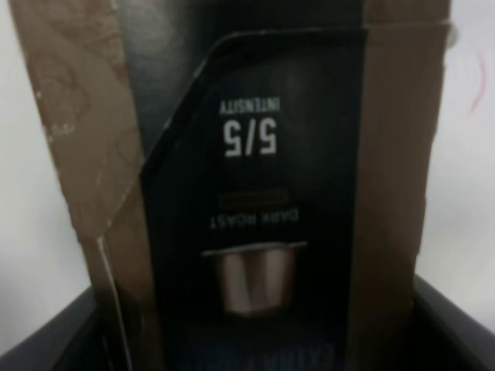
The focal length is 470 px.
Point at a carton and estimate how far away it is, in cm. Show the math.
Position in the image: (240, 143)
Edge pixels: (61, 185), (425, 185)
Size in pixels = 425 - 61 = 364 px
True size: about 6.5 cm
Depth = focal length * true size / size in pixels = 470 * 6.5 / 364 = 8.4 cm
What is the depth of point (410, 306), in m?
0.098
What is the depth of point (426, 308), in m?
0.096
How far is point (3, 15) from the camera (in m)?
0.195
